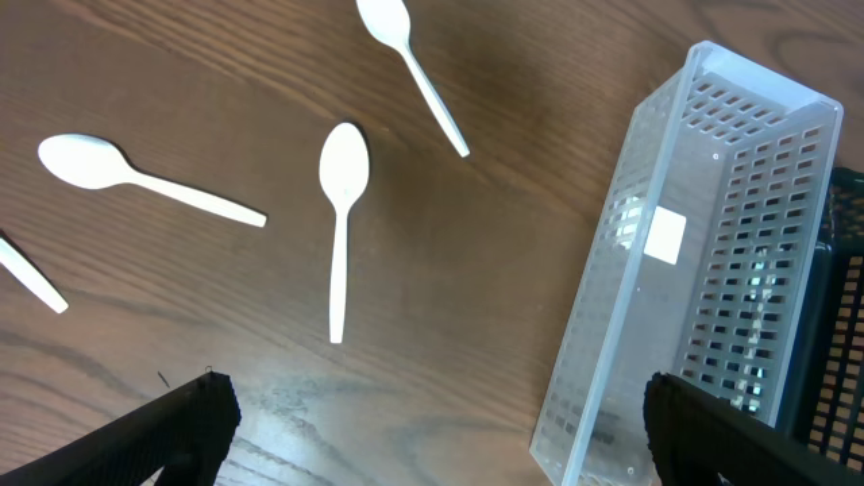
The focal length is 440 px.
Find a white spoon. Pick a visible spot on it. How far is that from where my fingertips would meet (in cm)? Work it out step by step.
Where the fingertips would meet: pixel (431, 399), depth ≈ 9.5 cm
White spoon: pixel (343, 154), depth ≈ 34.5 cm
Ahead = object depth - fingertip depth = 34.5 - 9.5 = 25.0 cm
Right of the fingertips ≈ -7.1 cm
Down from the fingertips ≈ -10.4 cm
Distance = √(ahead² + right² + down²) = √(25.0² + (-7.1)² + (-10.4)²) = 28.0 cm
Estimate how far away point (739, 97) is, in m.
0.343
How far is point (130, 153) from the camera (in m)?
0.326
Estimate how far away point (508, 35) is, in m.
0.386
